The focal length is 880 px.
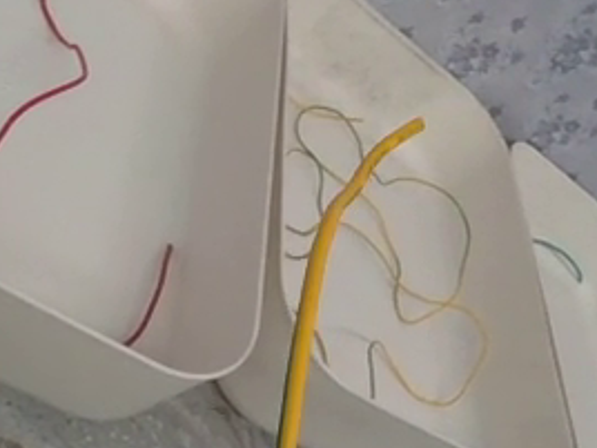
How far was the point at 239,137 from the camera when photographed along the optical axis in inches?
20.28

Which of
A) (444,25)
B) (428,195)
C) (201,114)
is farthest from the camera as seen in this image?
(428,195)

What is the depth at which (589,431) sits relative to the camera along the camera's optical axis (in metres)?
0.77

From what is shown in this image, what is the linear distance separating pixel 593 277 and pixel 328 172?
377mm

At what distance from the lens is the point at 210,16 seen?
61.6 centimetres

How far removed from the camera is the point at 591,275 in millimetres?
897

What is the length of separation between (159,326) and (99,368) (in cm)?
10.4

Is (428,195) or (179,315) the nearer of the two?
(179,315)

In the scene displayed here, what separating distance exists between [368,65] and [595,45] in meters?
0.18

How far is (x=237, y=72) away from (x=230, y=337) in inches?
8.94

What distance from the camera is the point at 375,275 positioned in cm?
63.4

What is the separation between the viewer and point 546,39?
0.71 m

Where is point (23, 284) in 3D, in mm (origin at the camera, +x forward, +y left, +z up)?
(406, 130, -28)

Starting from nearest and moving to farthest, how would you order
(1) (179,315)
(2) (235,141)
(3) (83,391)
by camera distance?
1. (3) (83,391)
2. (1) (179,315)
3. (2) (235,141)

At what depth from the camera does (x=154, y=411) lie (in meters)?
0.43

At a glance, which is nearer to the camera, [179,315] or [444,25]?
[179,315]

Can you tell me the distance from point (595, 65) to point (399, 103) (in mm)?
160

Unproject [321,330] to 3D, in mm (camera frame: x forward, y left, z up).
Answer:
(556, -14, -68)

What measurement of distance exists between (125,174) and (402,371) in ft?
0.77

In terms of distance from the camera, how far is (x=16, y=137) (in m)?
0.45

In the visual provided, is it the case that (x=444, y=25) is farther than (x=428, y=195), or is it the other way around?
(x=428, y=195)

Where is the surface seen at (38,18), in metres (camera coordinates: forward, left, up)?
(0.514, 0.152, 0.119)

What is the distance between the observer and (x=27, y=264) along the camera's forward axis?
1.357 ft
